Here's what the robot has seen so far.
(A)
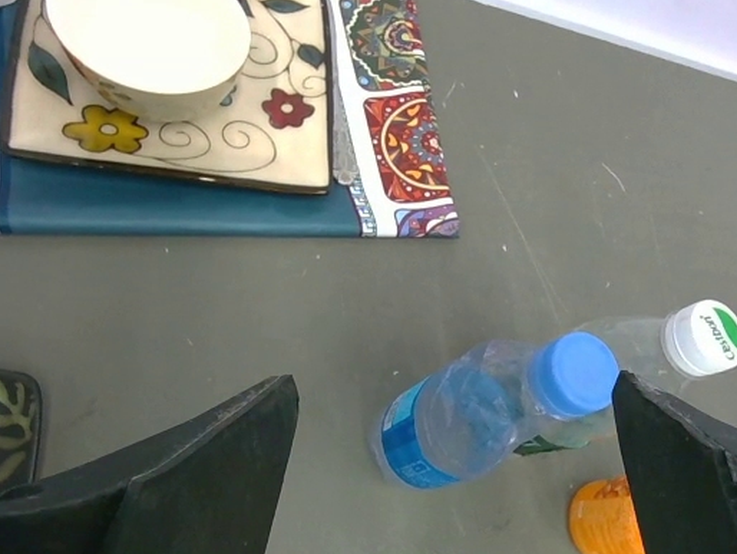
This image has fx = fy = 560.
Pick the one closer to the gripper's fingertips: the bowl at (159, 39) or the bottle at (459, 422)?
the bottle
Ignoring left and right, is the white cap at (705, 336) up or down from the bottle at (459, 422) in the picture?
up
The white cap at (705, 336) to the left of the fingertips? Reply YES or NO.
NO
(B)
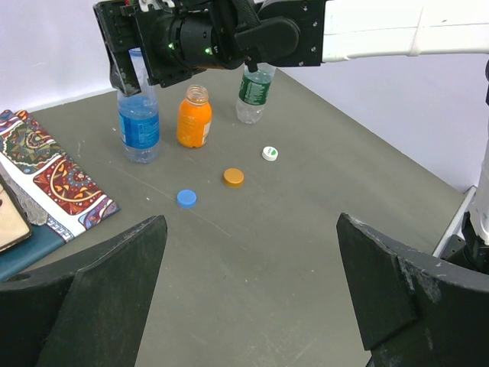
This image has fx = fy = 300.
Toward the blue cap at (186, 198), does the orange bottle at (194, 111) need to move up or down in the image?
down
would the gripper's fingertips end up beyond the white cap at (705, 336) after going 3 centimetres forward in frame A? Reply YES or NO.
NO
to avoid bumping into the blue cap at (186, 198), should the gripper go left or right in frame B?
right
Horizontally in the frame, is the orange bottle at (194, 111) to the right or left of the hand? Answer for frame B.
left
